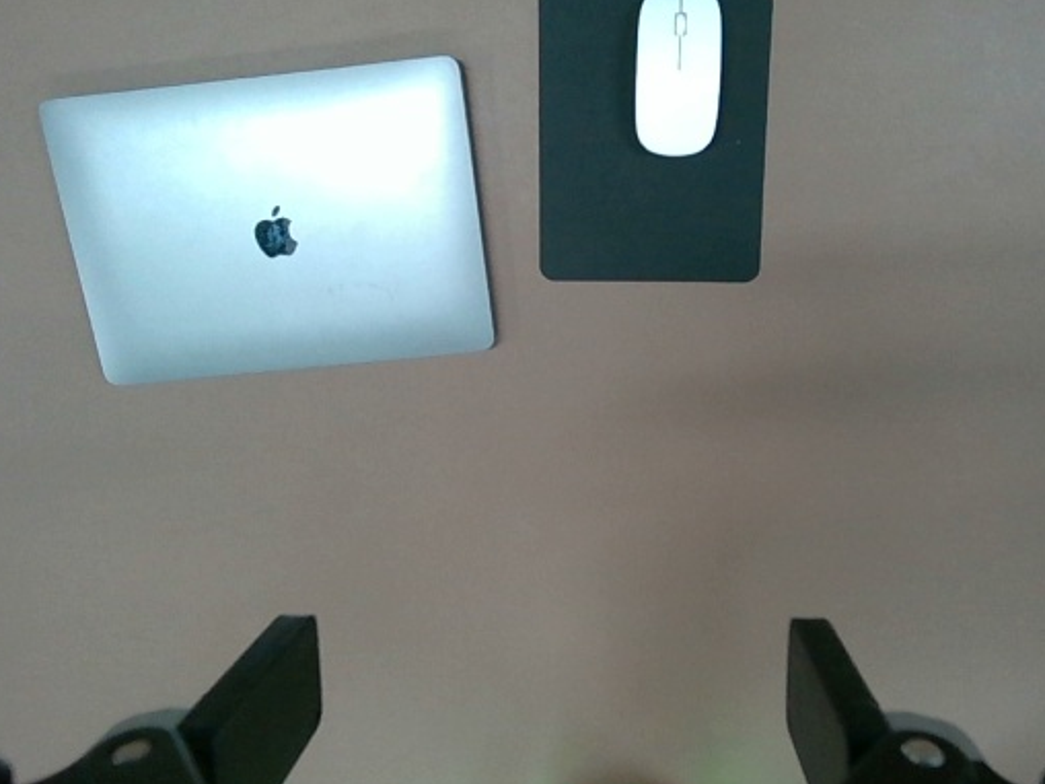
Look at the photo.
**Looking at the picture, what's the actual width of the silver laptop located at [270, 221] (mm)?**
Around 211 mm across.

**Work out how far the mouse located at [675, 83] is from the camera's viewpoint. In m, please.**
The mouse located at [675, 83] sits about 0.551 m away.

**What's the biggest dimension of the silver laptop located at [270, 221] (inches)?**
12.1 in end to end.

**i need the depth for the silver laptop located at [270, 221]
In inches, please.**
I'd estimate 23.0 in.

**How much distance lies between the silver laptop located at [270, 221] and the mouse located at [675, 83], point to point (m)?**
Best guess: 0.310 m.

